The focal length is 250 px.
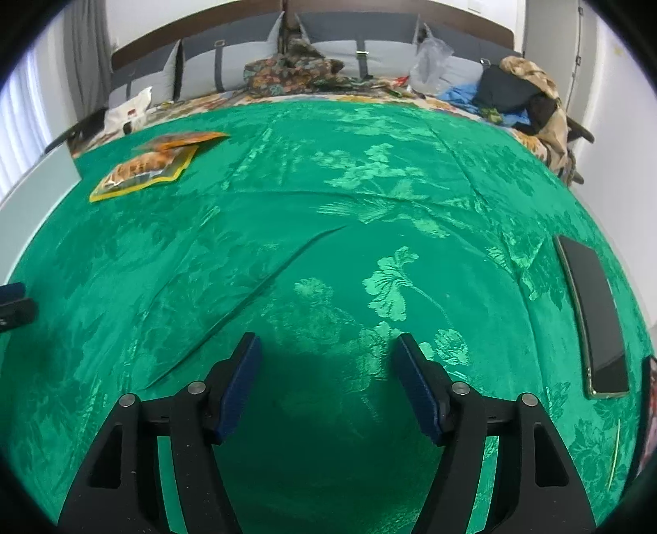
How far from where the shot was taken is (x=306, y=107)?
379 mm

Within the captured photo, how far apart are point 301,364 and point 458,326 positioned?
87 millimetres

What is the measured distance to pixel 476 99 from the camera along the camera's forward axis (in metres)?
0.72

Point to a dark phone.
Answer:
(596, 316)

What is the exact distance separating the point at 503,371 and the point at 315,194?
0.602ft

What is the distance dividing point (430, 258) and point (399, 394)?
9.0 cm

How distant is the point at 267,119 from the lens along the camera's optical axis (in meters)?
0.34

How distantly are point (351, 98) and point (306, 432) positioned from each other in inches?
33.82

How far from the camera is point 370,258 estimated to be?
0.16 metres

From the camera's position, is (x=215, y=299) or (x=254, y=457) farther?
(x=215, y=299)

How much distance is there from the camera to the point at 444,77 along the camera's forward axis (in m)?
0.76

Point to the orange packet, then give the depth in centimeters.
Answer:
[181,141], 25.4 centimeters

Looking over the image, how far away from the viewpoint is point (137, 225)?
187 mm

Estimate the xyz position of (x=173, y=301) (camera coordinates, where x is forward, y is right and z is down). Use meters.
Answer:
(0.137, -0.096, 0.017)

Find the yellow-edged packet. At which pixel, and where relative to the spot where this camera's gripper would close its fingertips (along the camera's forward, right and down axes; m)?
(144, 173), offset (0.098, -0.218, -0.158)

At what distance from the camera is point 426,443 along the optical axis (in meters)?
0.09

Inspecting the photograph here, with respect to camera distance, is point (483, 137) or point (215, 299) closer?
point (215, 299)

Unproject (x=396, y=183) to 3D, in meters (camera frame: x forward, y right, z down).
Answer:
(0.211, 0.062, -0.082)

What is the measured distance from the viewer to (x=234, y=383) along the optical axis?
0.08m

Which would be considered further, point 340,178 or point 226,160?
point 226,160
